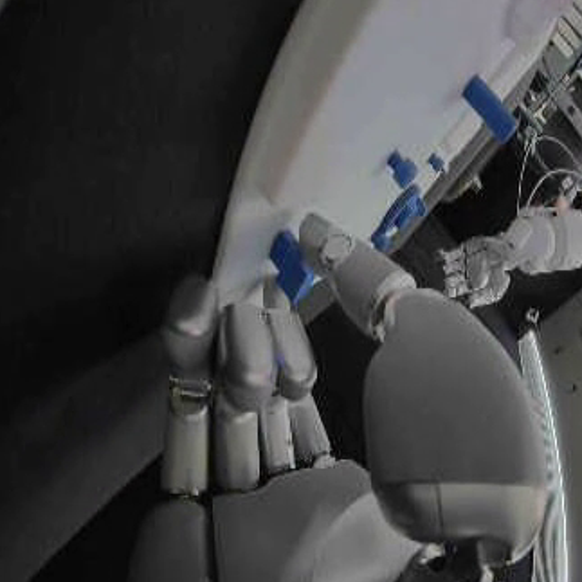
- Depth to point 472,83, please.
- 3.9in.
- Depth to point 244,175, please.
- 3.2in.
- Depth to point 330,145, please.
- 2.9in.
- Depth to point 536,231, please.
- 11.2in.
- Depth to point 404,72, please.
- 2.6in.
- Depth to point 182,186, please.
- 2.8in.
